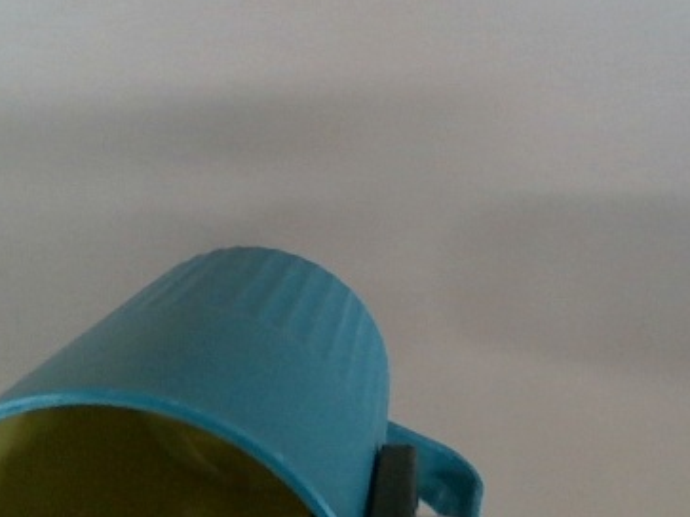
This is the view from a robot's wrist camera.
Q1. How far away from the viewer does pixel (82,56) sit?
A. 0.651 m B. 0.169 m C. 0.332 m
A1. C

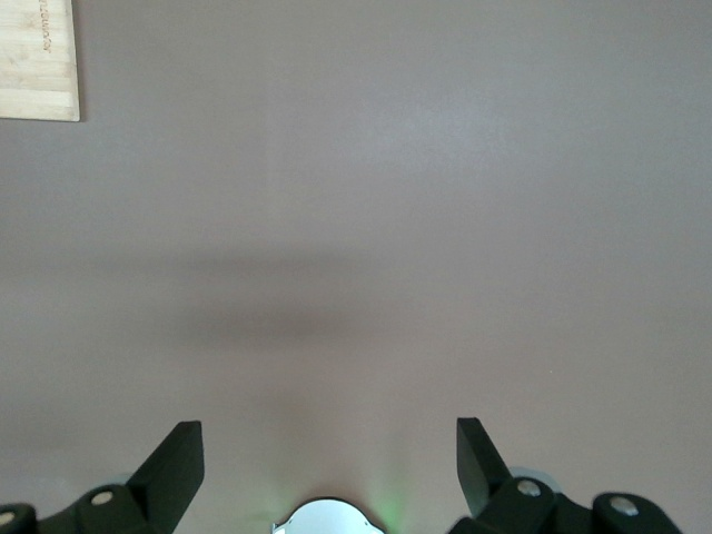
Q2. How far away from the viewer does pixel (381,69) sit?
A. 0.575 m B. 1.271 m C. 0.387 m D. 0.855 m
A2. A

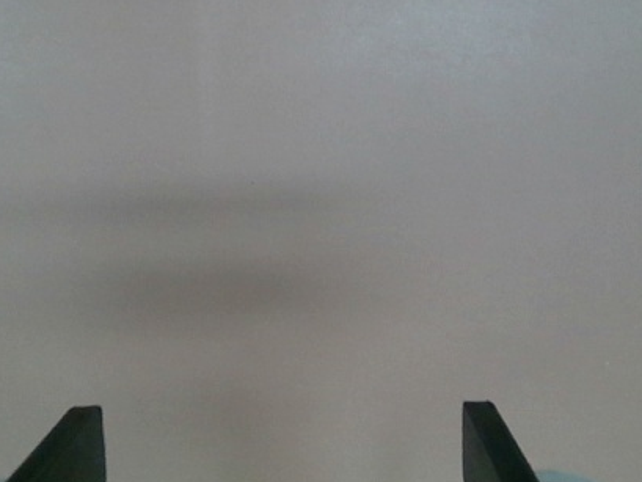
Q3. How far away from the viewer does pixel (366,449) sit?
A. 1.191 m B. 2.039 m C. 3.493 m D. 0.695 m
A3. D

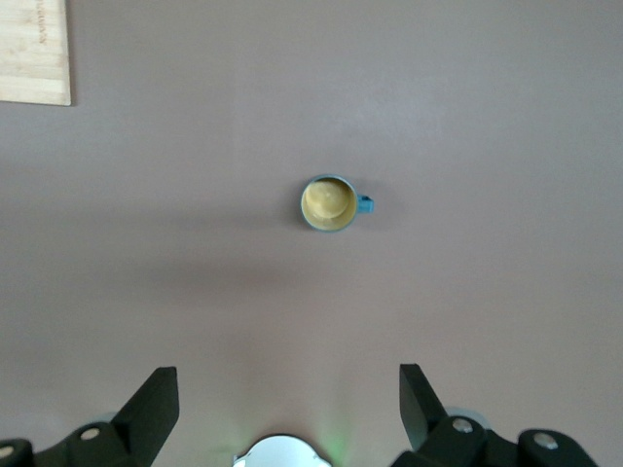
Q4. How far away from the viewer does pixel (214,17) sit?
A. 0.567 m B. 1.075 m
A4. A

